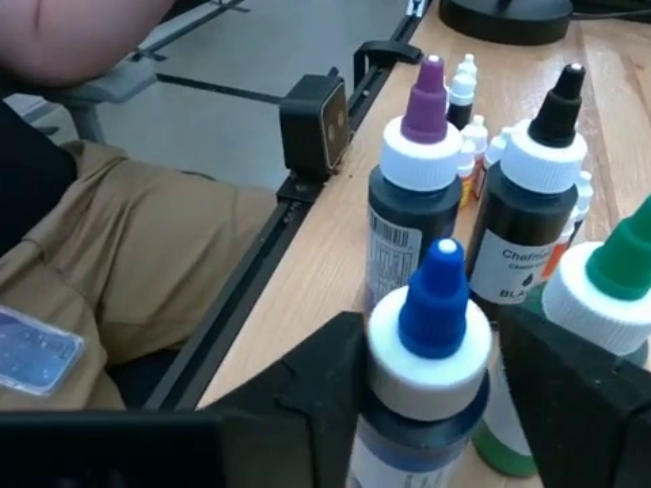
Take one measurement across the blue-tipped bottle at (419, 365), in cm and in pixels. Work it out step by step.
Actual span ≈ 2.5 cm
Edge pixels: (369, 359), (486, 373)
Span in pixels = sqrt((486 - 369)^2 + (373 - 359)^2) = 118 px
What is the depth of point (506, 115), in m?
0.360
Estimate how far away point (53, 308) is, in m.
0.462
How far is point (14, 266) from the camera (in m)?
0.448
